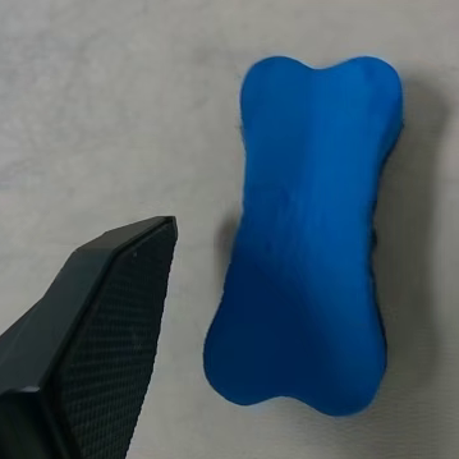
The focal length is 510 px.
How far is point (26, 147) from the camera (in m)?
0.129
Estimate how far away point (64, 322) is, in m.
0.062
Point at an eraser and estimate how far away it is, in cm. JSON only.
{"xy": [308, 232], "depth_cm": 10.0}
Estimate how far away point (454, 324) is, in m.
0.105
